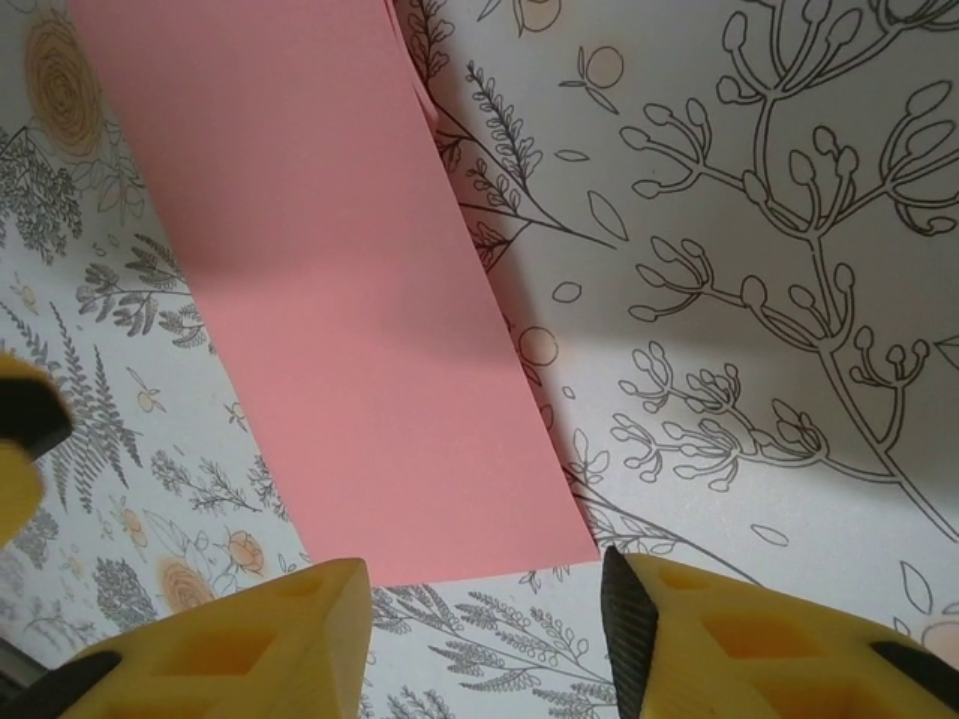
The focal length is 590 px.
How far into the scene is the pink paper at pixel (271, 116), counting from the camera?
A: 13.9 centimeters
B: 24.5 centimeters
A
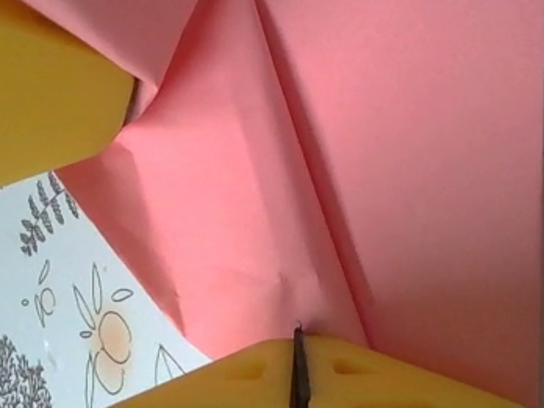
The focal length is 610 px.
How far into the scene is the pink paper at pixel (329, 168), counting from the camera?
A: 15.3 centimeters
B: 5.2 centimeters
C: 8.9 centimeters
D: 3.1 centimeters
C
